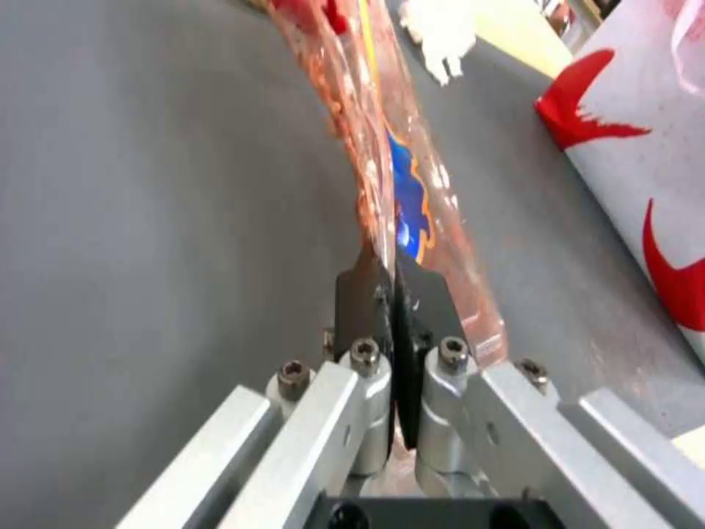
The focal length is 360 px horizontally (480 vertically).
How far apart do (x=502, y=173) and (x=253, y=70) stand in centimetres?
21.8

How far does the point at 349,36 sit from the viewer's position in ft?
0.456

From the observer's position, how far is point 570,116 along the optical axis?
15.91 inches

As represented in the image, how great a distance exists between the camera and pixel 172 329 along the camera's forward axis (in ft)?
0.422

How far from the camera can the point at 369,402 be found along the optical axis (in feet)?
0.299

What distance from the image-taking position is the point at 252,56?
0.220 metres

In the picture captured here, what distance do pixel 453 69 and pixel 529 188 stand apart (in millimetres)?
112

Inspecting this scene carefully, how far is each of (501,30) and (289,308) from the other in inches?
20.82

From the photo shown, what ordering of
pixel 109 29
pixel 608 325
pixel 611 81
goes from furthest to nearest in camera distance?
1. pixel 611 81
2. pixel 608 325
3. pixel 109 29

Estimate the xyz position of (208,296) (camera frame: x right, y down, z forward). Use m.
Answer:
(-0.057, 0.010, 0.141)

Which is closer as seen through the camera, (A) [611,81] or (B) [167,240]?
(B) [167,240]

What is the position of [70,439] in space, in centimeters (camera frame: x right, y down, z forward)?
(-8.2, 3.8, 10.2)

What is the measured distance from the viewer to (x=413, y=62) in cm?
32.8

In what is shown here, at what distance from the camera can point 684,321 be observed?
1.054 feet

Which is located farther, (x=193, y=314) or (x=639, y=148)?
(x=639, y=148)

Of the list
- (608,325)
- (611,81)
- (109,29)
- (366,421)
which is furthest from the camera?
(611,81)

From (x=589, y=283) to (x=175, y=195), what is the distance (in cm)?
31.7

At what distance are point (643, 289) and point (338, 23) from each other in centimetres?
37.5

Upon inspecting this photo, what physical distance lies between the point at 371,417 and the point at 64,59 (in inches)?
6.92

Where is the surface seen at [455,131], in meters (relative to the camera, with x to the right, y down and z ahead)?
(0.089, -0.086, 0.308)

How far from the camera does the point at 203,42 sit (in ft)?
0.673

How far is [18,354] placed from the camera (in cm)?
10.5

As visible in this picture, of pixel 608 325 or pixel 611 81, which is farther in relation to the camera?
pixel 611 81
